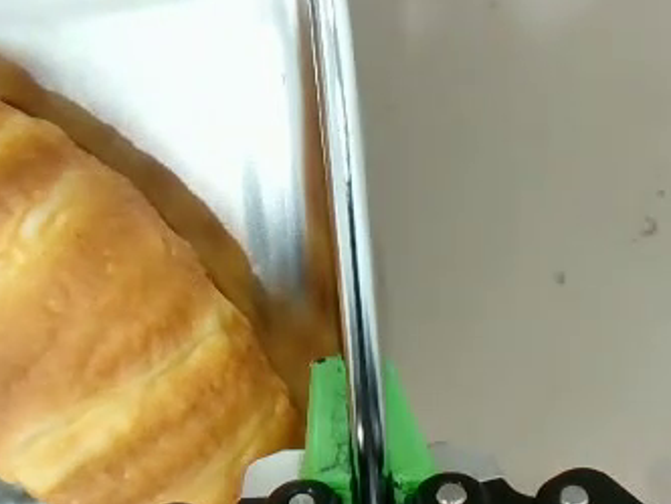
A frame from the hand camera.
distance camera the point at <635, 379>
Answer in millimetres.
Answer:
195 mm
Tell me if the golden croissant seen at <53, 294> is nearer to the camera than 320 mm.
Answer:
yes
depth of the point at <603, 496>
Answer in millimetres.
Answer:
98 mm
Let me know the depth of the point at <340, 482>. Answer in millimetres.
Answer:
112 mm
I want to know how far the point at <340, 482> is from the golden croissant seen at <53, 294>. Answer in millimetres.
Answer:
78 mm
Please tell me the depth of the point at <114, 104> as seen from the camera. Answer in millimetres.
Answer:
179 mm
What's the depth of the point at <641, 288> in this frame? Answer in millimetres.
Answer:
184 mm
How far back from the lens is the point at <534, 316>? Answer in millimetres.
Answer:
191 mm
